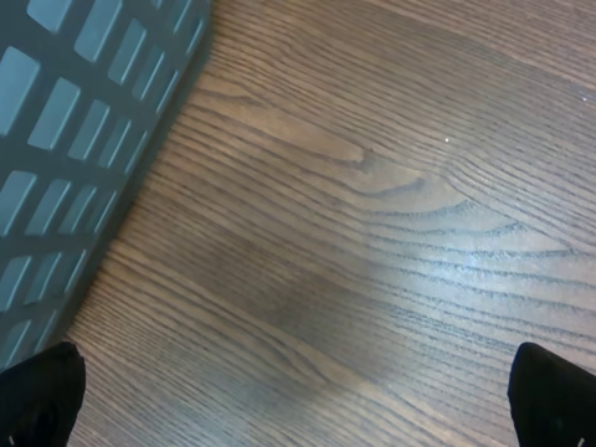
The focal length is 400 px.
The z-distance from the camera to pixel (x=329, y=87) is 256mm.
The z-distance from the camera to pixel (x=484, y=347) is 236mm.
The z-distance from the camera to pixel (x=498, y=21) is 248mm.
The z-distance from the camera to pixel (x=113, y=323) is 259mm.
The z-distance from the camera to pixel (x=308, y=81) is 257mm.
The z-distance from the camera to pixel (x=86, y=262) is 224mm.
